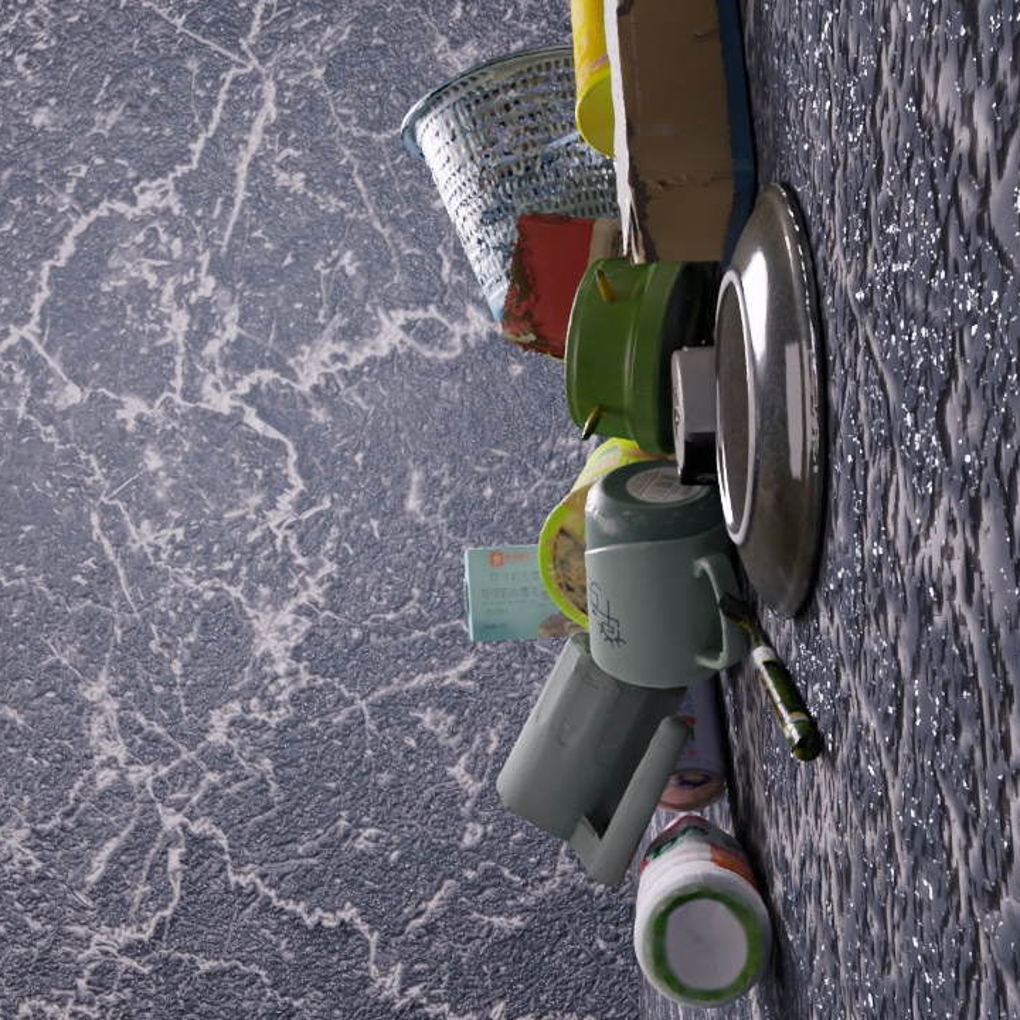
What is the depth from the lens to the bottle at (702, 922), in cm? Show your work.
Opposite edges: (701, 816), (701, 1008)
Physical size across the view ≈ 10.6 cm
Size in the image = 1008 - 816 = 192 px
Focal length ≈ 1300 px
Distance = focal length * physical size / size in the image = 1300 * 10.6 / 192 = 71.8 cm
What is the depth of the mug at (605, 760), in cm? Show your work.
Opposite edges: (682, 691), (588, 875)
Physical size across the view ≈ 12.2 cm
Size in the image = sqrt((682 - 588)^2 + (875 - 691)^2) = 207 px
Distance = focal length * physical size / size in the image = 1300 * 12.2 / 207 = 76.6 cm
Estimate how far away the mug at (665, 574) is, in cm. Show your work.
Opposite edges: (665, 460), (665, 689)
Physical size across the view ≈ 12.6 cm
Size in the image = 689 - 460 = 229 px
Distance = focal length * physical size / size in the image = 1300 * 12.6 / 229 = 71.5 cm
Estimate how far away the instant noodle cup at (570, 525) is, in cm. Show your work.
Opposite edges: (628, 440), (558, 609)
Physical size across the view ≈ 12.1 cm
Size in the image = sqrt((628 - 558)^2 + (609 - 440)^2) = 183 px
Distance = focal length * physical size / size in the image = 1300 * 12.1 / 183 = 86.0 cm
